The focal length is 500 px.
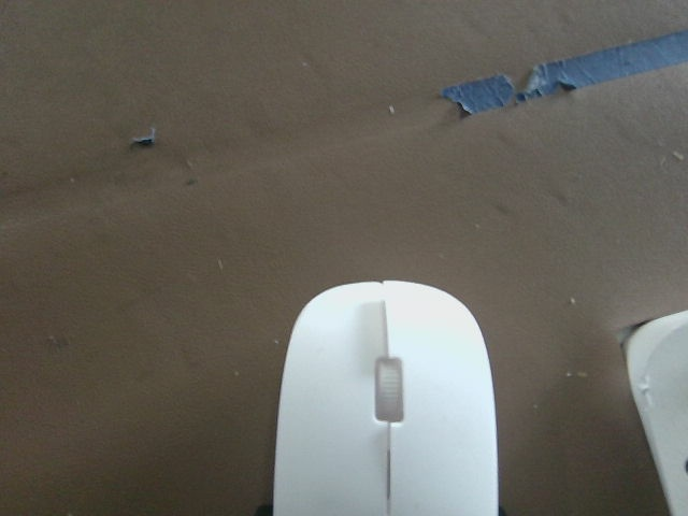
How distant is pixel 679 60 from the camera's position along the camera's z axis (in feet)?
0.516

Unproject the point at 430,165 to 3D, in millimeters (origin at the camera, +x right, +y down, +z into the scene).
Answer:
(27, -30, 154)

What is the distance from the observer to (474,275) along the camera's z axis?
15.2 cm

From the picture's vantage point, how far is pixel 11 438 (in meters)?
0.146

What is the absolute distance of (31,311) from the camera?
0.488 ft

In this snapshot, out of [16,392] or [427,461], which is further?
[16,392]

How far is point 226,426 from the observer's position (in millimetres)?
147

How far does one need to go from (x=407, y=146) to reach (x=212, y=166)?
6.0 centimetres

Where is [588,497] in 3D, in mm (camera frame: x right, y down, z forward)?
(72, 70, 147)

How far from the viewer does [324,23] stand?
0.157m

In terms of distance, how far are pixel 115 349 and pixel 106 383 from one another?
10 millimetres

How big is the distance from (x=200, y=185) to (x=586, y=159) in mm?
119

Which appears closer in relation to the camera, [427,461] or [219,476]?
[427,461]

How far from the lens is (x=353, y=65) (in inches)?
6.13

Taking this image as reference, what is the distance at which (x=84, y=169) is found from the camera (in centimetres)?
15.2

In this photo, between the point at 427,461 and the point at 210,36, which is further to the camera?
the point at 210,36

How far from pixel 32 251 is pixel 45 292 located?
0.013 meters

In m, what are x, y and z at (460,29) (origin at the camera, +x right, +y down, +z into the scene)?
(0.036, -0.073, 0.157)

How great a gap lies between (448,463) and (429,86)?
0.109m

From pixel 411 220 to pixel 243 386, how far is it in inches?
2.78

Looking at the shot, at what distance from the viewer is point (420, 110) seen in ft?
0.509
